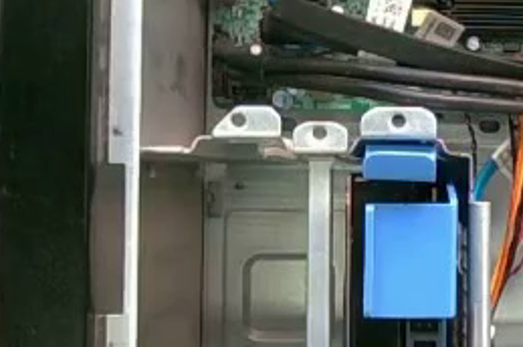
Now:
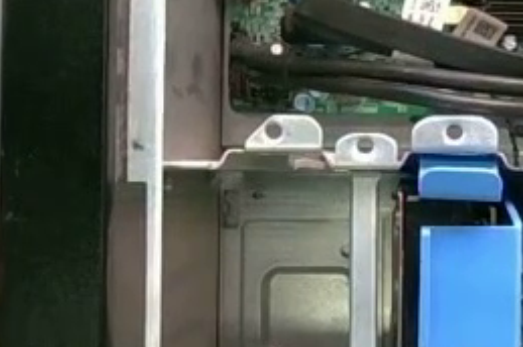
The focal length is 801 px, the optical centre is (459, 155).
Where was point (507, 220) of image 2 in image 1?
[445, 199]
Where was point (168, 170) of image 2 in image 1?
[146, 155]
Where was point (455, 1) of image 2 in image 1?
[418, 4]
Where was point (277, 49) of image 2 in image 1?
[257, 49]
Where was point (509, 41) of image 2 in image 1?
[473, 42]
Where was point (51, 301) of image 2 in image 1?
[41, 267]
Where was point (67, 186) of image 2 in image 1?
[55, 167]
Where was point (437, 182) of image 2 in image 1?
[379, 164]
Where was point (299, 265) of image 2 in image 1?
[278, 252]
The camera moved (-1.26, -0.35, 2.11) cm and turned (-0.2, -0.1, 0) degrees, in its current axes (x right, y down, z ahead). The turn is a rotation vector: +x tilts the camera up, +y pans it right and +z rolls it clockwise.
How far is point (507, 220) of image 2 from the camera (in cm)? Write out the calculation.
Same point in image 1: (445, 199)
Lens distortion: small
With the camera's turn undone = (445, 199) rotated by (0.2, 0.1, 0) degrees = (446, 196)
Parallax in x = 446 - 507 = -61 px
Pixels from centre = 446 - 459 = -13 px
Depth = (focal length × move right - pixels from centre × move ahead) / parallax = (801 × (-1.26) - (-13) × 2.11) / (-61) = (-1009.26 - (-27.43)) / (-61) = -981.83 / (-61) = 16.1 cm
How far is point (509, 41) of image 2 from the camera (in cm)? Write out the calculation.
Same point in image 1: (473, 42)
Lens distortion: small
With the camera's turn undone = (473, 42) rotated by (0.2, 0.1, 0) degrees = (474, 39)
Parallax in x = 474 - 509 = -35 px
Pixels from centre = 474 - 459 = 15 px
Depth = (focal length × move right - pixels from centre × move ahead) / parallax = (801 × (-1.26) - 15 × 2.11) / (-35) = (-1009.26 - 31.65) / (-35) = -1040.91 / (-35) = 29.7 cm
